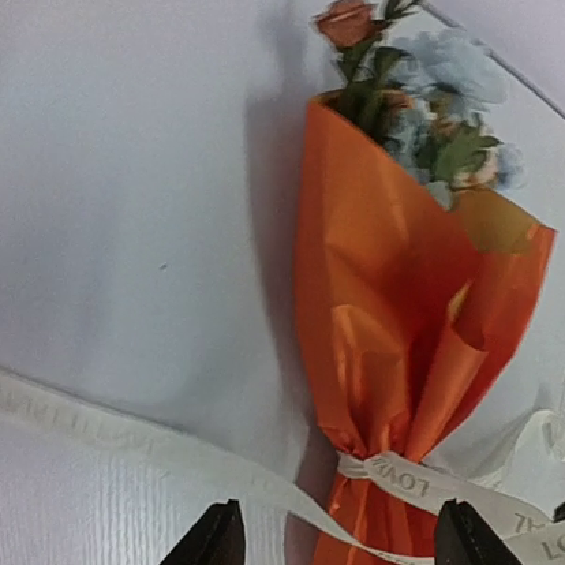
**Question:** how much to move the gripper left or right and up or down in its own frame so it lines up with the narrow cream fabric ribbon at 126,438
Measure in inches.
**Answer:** Left by 4.8 inches, then down by 3.4 inches

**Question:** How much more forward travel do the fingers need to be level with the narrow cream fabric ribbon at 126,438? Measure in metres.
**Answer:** 0.106 metres

